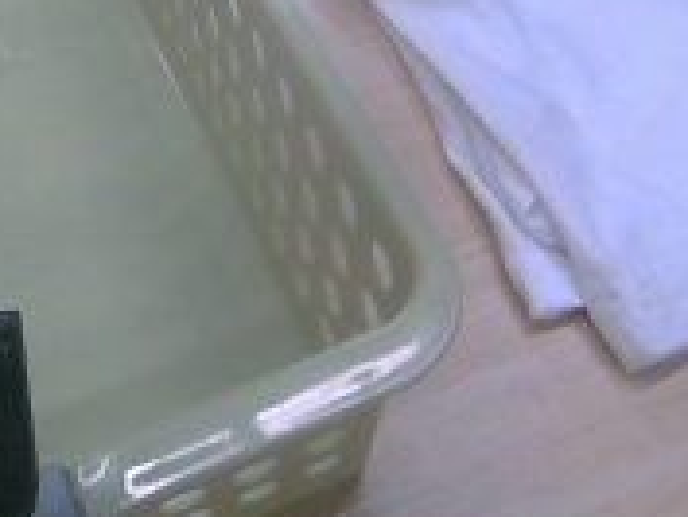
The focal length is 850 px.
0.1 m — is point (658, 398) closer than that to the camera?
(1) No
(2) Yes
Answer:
1
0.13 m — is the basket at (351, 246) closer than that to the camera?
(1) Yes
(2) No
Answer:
2
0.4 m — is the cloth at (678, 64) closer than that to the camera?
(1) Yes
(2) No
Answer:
1
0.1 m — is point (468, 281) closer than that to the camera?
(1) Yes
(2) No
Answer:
2
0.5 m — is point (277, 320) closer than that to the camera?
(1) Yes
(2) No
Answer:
1
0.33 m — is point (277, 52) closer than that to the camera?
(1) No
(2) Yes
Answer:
2
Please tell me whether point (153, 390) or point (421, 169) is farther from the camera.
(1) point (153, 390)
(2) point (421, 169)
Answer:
2
